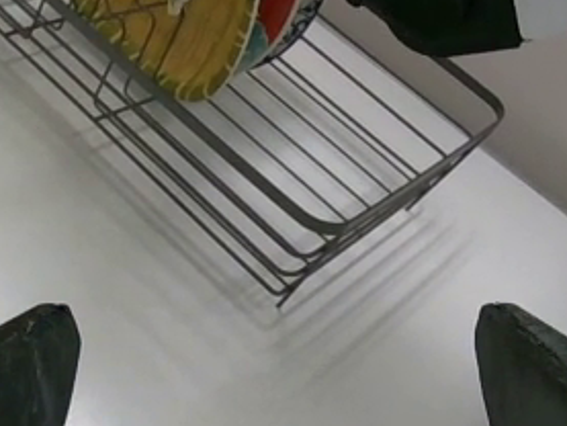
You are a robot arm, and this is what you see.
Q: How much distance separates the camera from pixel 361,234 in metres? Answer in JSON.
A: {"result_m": 0.612}
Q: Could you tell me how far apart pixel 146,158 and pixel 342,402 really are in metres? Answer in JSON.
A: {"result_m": 0.238}
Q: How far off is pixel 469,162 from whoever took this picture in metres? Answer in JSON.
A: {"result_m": 0.765}
